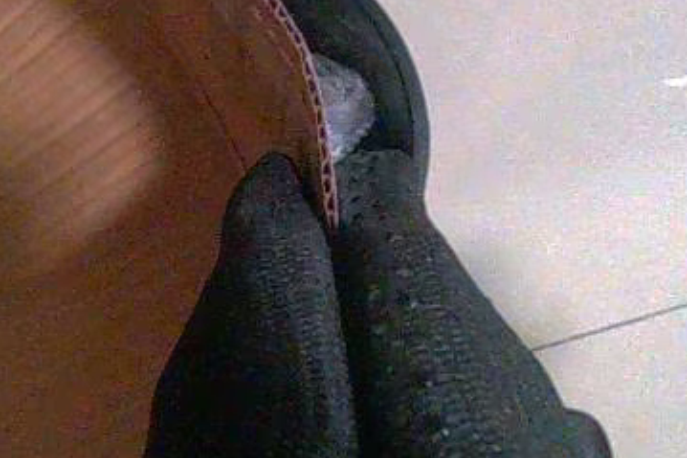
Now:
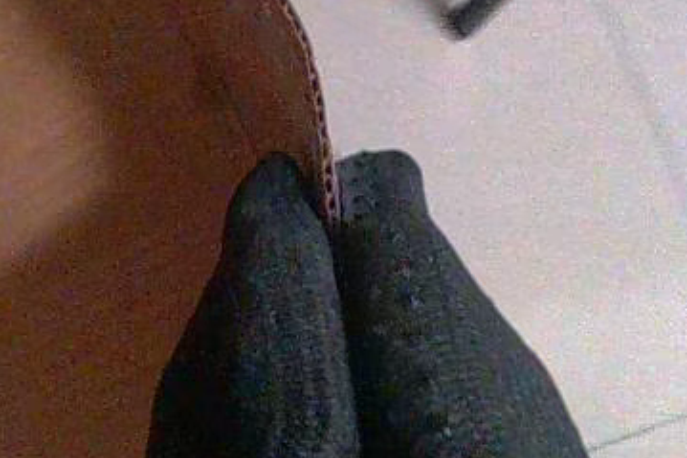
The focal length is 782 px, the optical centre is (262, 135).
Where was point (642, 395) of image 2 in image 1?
out of view
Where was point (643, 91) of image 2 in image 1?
out of view
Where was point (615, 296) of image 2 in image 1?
[674, 164]
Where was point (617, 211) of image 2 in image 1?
[676, 78]
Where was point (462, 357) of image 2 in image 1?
on the gripper
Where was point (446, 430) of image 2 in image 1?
on the gripper
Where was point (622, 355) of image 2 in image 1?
[682, 223]
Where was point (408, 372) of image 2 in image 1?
on the gripper
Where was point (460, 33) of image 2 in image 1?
out of view
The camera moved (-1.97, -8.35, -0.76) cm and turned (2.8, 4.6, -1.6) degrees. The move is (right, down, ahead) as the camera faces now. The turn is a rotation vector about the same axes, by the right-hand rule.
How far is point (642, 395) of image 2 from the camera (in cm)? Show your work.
Match in image 1: out of view, so can't triangulate
Estimated depth ≈ 73.0 cm
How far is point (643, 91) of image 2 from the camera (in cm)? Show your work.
Match in image 1: out of view, so can't triangulate
Estimated depth ≈ 82.5 cm
